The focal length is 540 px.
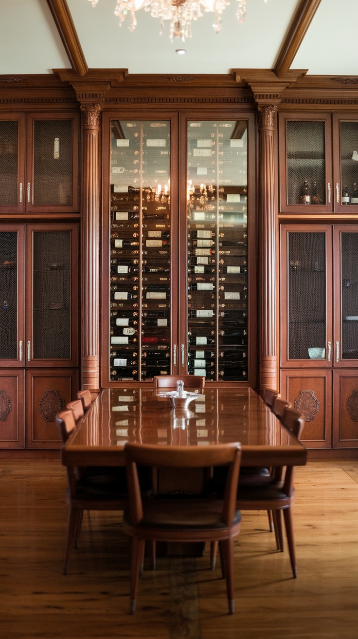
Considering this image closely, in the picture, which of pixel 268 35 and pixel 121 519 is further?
pixel 268 35

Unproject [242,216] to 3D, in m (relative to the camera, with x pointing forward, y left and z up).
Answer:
(4.98, -0.58, 0.94)

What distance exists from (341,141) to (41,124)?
9.11ft

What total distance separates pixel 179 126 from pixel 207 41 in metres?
0.86

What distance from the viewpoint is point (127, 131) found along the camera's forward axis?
16.3ft

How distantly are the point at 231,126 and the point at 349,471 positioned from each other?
10.5 feet

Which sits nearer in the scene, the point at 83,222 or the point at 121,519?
the point at 121,519

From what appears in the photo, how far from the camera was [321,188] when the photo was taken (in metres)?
5.02

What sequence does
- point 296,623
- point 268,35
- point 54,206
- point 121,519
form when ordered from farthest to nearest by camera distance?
1. point 54,206
2. point 268,35
3. point 121,519
4. point 296,623

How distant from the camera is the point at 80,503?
102 inches

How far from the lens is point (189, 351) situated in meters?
4.97

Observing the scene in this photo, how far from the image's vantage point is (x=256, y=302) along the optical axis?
4.93 m

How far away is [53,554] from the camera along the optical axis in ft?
9.64

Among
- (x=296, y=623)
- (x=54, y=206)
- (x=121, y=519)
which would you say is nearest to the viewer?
(x=296, y=623)

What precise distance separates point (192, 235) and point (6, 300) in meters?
1.82

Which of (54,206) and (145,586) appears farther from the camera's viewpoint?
(54,206)

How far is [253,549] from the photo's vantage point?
9.93 ft

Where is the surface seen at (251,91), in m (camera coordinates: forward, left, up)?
(4.86, -0.65, 2.03)

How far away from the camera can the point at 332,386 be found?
5.00 meters

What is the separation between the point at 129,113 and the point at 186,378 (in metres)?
2.48

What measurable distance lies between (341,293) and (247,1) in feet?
8.41

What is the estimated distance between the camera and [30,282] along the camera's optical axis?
5.00 meters

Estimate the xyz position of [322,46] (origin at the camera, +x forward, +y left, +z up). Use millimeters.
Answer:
(4285, -1127, 2141)
